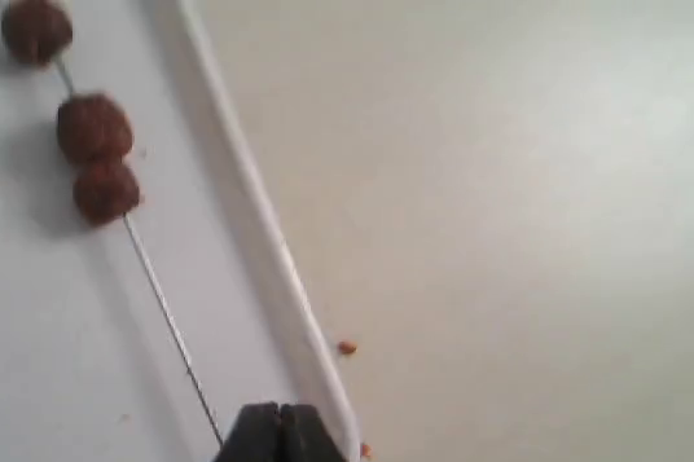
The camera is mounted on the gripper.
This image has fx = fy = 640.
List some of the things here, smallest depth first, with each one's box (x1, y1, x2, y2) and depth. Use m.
brown meatball: [57, 93, 133, 164], 0.256 m
brown meatball: [1, 0, 73, 66], 0.256 m
brown meatball: [74, 160, 142, 226], 0.259 m
small brown crumb: [337, 340, 357, 356], 0.306 m

